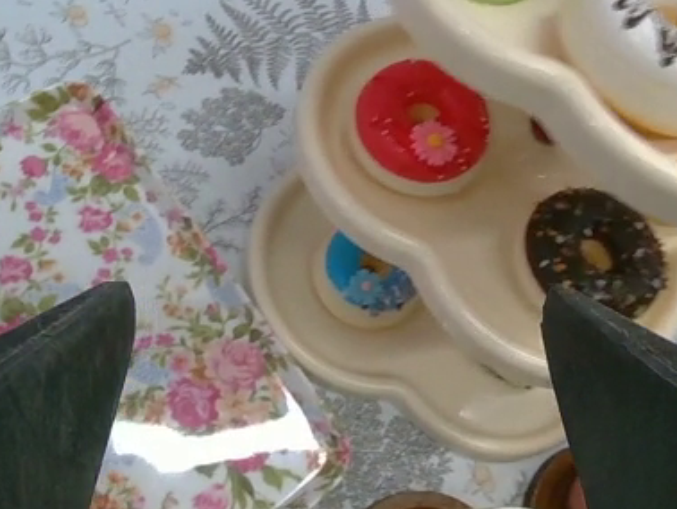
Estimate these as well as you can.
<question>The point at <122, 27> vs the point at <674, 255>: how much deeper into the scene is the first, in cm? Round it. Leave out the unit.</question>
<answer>14</answer>
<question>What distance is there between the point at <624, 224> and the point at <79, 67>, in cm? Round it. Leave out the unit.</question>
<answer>35</answer>
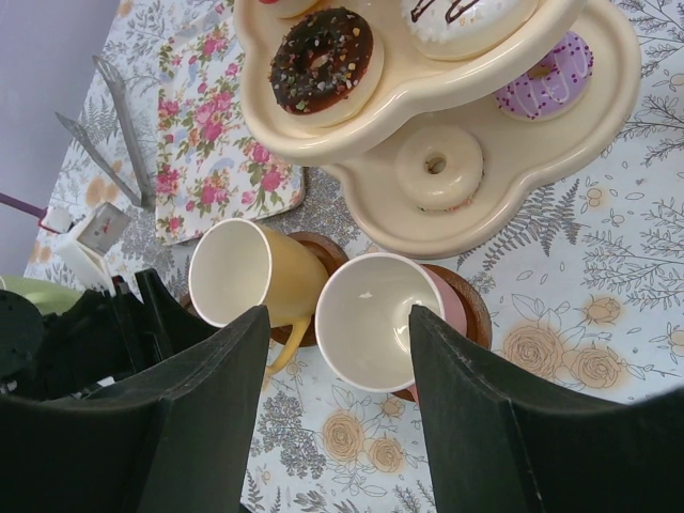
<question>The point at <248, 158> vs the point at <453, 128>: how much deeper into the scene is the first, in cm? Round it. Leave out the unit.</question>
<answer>14</answer>
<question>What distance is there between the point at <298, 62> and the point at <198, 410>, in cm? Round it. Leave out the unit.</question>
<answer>22</answer>
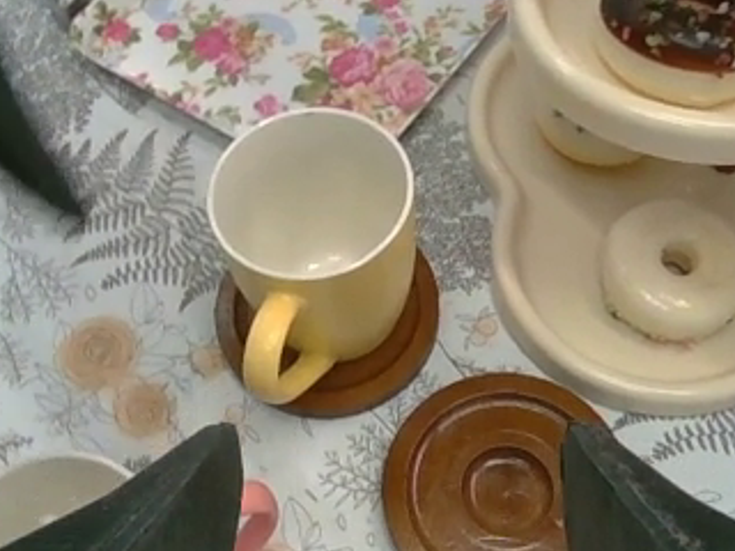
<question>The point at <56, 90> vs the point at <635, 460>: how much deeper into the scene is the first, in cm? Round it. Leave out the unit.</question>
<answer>42</answer>
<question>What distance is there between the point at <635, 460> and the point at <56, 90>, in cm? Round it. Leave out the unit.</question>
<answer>49</answer>
